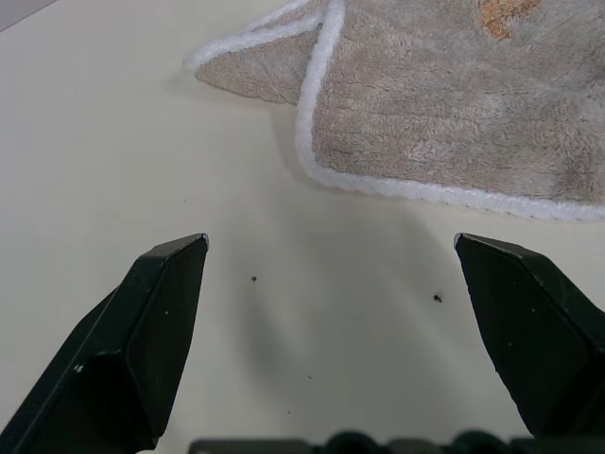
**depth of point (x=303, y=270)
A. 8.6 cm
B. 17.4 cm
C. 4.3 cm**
B

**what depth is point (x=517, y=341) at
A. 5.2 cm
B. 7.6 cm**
B

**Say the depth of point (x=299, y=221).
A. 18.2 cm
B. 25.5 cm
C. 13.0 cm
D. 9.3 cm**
A

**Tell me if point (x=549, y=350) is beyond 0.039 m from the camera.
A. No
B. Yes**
B

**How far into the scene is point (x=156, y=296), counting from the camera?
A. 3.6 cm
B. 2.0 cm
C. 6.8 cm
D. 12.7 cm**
C

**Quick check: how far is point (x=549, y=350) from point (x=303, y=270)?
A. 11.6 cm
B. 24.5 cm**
A

